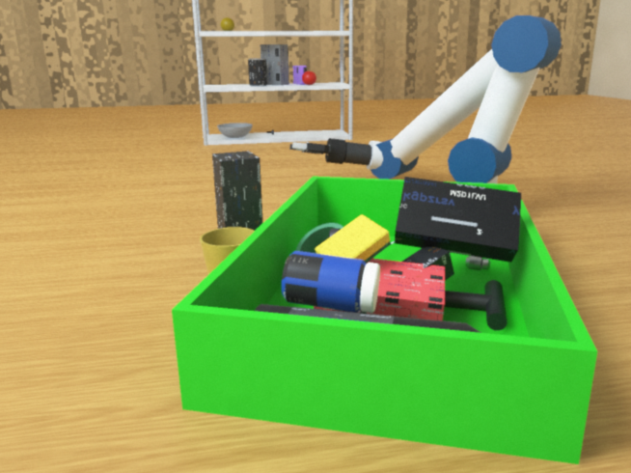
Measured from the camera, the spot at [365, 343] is 19.7 in away.
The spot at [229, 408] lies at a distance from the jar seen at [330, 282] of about 6.7 in.
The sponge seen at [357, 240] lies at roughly 27.8 in from the camera.
